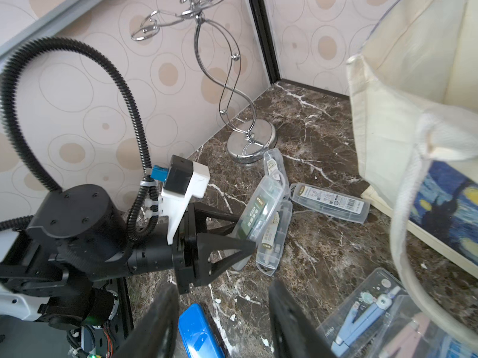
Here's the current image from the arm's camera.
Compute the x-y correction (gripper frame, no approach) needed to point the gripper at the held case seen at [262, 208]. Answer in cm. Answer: Go 4.9 centimeters to the right and 5.8 centimeters down.
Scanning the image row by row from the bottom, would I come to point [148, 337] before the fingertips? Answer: Yes.
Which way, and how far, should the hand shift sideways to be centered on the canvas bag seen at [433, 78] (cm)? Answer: Best guess: 23.5 centimeters to the right.
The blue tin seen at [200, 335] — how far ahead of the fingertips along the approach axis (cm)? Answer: Around 12.8 centimeters to go.
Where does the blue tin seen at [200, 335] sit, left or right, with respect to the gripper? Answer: Left!
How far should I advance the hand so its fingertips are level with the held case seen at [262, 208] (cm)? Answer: Something like 15.0 centimeters.
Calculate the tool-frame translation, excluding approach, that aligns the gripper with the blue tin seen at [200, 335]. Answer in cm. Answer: Aligning the claw with the blue tin seen at [200, 335] in the end effector's frame takes 3.9 centimeters to the left and 28.4 centimeters down.
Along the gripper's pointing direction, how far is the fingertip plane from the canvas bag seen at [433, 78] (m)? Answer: Around 0.187 meters forward.
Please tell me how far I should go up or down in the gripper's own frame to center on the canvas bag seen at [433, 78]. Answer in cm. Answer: Go 8.1 centimeters up.
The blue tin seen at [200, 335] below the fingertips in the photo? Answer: Yes.
